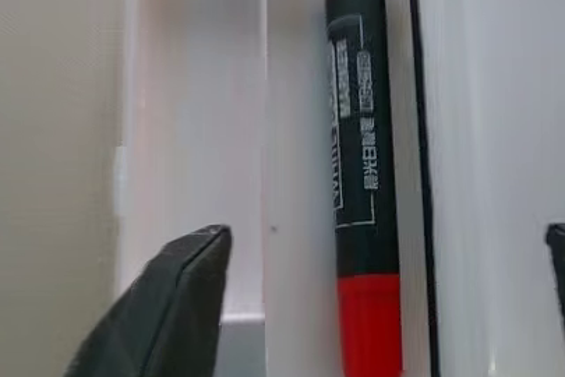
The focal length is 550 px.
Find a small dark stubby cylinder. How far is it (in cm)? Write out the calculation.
Pixel: (364, 210)
Edges: (332, 180), (393, 177)
Size in pixels = √((393 - 332)² + (180 - 177)²) = 61 px
Real size ≈ 1.7 cm
Distance from the camera = focal length × real size / size in pixels = 550 × 1.7 / 61 = 15.3 cm
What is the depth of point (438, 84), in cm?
16.2
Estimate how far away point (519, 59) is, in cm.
13.9
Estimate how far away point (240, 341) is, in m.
0.15
